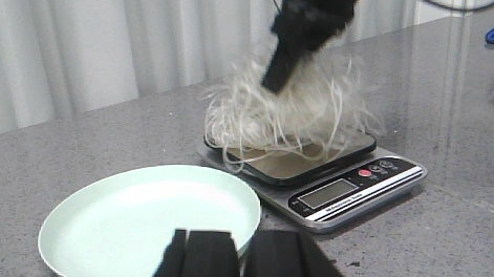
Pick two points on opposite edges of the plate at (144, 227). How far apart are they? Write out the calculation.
Physical size ≈ 17.7 cm
Edges: (49, 267), (248, 186)
Size in the image = √((248 - 49)² + (267 - 186)²) = 215 px
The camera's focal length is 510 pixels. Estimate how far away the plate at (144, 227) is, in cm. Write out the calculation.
Depth = focal length · physical size / size in the image = 510 · 17.7 / 215 = 42.0 cm
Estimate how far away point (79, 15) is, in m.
0.733
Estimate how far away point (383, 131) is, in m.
0.616
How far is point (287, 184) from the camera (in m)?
0.453
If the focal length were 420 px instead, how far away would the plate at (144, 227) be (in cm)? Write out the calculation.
Depth = focal length · physical size / size in the image = 420 · 17.7 / 215 = 34.6 cm
